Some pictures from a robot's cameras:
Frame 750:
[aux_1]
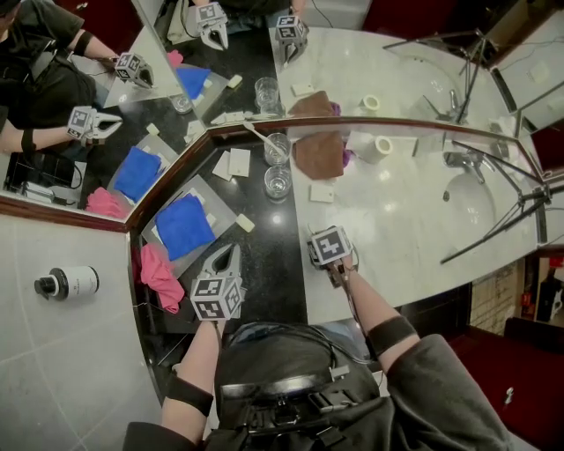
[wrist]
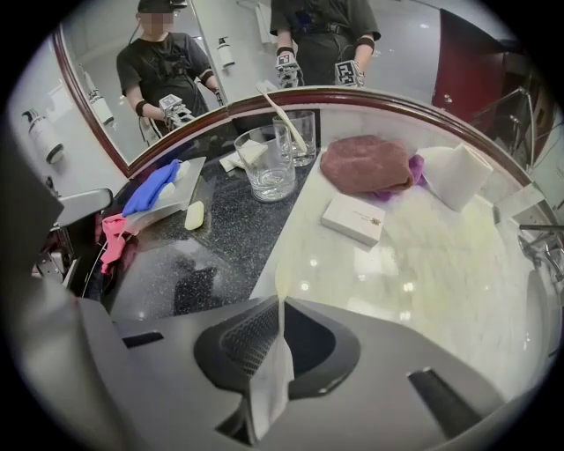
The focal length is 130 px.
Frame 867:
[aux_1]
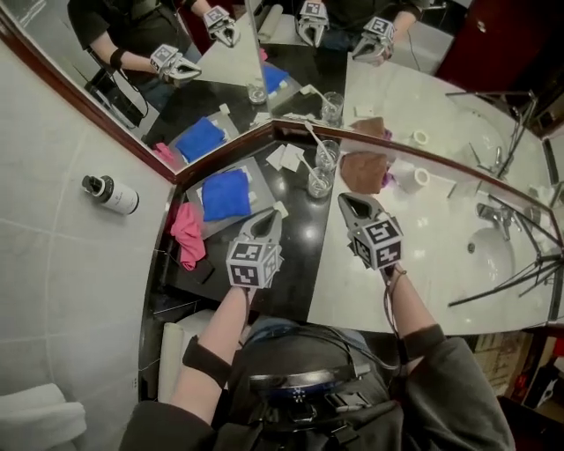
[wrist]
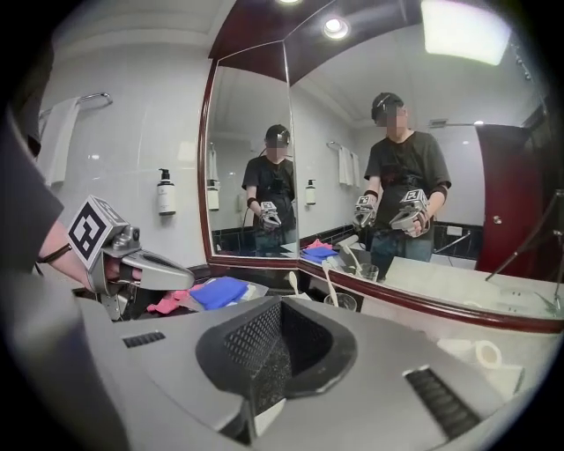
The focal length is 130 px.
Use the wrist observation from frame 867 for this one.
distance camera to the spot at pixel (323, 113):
37.8 inches
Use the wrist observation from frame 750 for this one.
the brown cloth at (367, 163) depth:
7.1 inches
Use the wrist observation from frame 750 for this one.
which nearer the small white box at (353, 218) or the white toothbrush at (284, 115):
The small white box
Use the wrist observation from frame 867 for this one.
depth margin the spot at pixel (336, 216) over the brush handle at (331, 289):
33.2 inches
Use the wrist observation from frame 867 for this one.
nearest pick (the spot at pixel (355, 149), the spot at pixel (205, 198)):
The spot at pixel (205, 198)
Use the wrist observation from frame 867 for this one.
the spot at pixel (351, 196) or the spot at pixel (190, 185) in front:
The spot at pixel (190, 185)
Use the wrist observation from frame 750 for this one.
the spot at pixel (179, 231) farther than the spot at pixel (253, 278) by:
2.6 inches
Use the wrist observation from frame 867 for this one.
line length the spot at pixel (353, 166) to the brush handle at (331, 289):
53.3 inches
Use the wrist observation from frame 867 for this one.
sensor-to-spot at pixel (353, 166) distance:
47.6 inches
